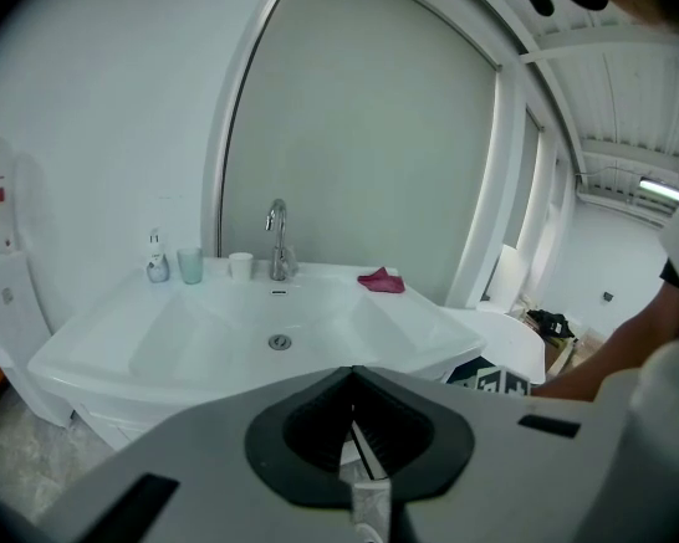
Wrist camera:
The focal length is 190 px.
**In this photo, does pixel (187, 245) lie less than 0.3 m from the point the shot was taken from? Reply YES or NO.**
NO

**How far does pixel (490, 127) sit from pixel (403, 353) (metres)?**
about 1.711 m

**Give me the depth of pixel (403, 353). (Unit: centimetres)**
about 44.1 cm

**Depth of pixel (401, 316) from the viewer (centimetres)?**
about 56.0 cm

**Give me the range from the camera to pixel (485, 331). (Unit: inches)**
about 40.4 in

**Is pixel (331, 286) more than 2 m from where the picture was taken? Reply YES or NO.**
NO

